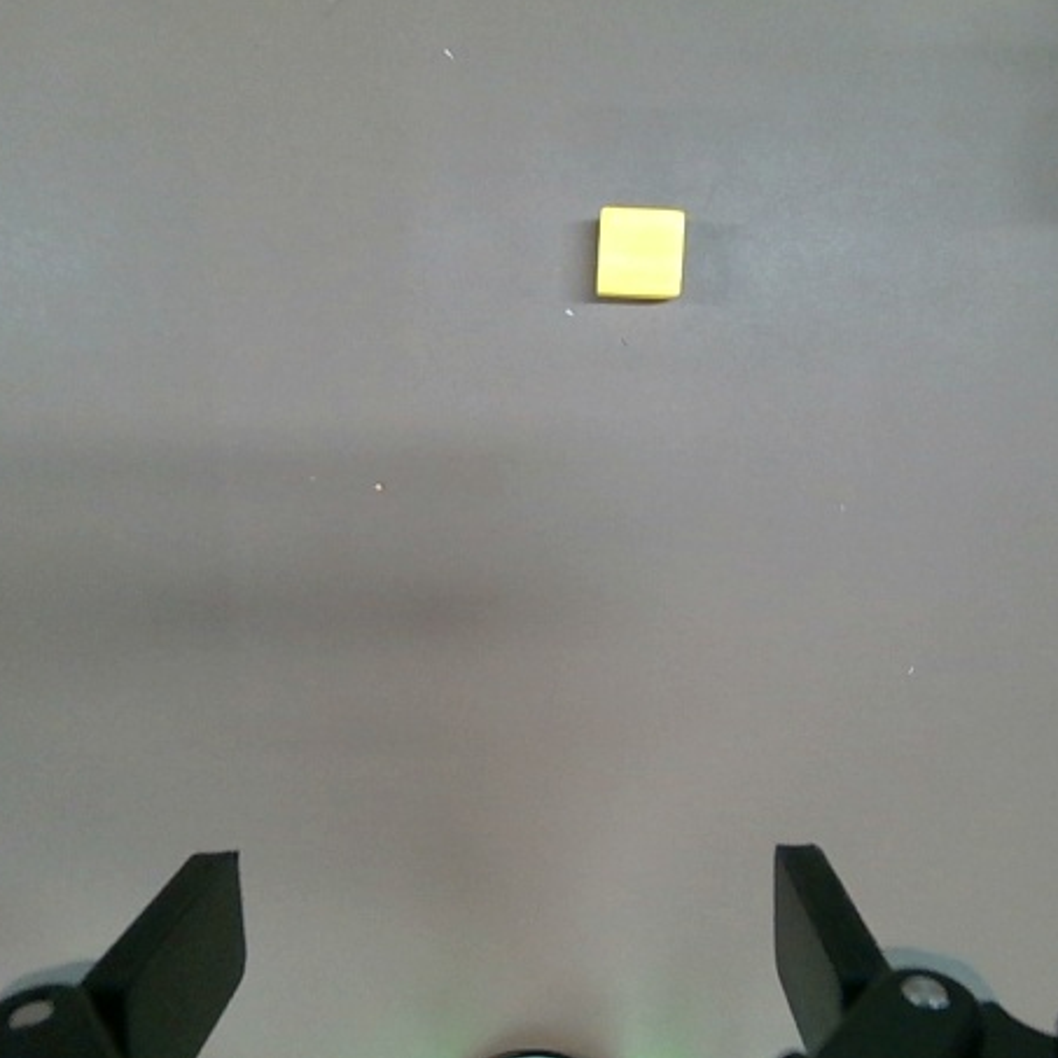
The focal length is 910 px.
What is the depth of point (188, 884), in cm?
13.6
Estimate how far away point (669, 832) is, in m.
0.660
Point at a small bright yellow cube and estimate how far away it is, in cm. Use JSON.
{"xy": [643, 241], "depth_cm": 52.9}
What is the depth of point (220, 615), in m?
0.634
